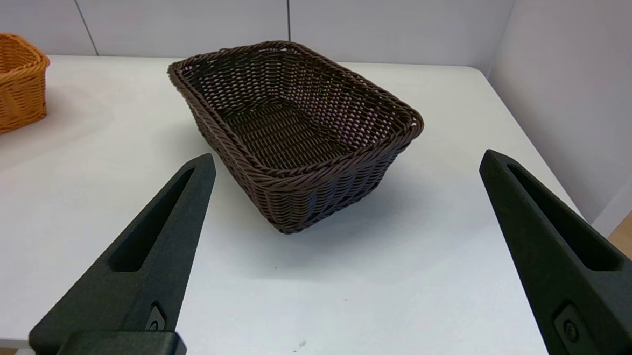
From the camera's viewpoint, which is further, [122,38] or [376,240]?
[122,38]

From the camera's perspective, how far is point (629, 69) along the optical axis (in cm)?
34.4

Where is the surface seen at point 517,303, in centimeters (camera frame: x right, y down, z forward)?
(16.4, 10.3, 28.1)

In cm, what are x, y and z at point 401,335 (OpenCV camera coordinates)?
(6.5, 11.9, 26.1)

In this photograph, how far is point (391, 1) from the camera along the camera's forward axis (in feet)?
1.94

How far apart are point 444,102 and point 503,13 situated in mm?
208

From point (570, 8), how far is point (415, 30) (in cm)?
23.9

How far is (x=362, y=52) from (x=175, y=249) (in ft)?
2.09

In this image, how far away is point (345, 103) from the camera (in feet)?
1.39

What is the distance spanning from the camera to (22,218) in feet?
1.16

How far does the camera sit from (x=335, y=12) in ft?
2.00

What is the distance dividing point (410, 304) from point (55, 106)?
58.4cm

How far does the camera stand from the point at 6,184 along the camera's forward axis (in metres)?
0.40

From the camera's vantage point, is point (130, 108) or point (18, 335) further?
point (130, 108)

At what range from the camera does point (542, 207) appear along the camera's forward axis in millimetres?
94

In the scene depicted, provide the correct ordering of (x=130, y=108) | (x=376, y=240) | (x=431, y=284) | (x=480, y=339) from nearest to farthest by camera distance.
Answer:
(x=480, y=339)
(x=431, y=284)
(x=376, y=240)
(x=130, y=108)

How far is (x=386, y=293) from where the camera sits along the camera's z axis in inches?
11.37

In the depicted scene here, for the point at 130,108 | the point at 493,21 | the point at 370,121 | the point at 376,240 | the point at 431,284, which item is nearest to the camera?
the point at 431,284

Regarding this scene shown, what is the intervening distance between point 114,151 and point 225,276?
0.845ft

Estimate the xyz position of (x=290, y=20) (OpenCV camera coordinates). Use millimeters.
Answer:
(-45, -283, 625)

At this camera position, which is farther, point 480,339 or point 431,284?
point 431,284

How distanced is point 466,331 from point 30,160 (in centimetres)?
51.6

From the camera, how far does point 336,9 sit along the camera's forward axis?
1.990ft
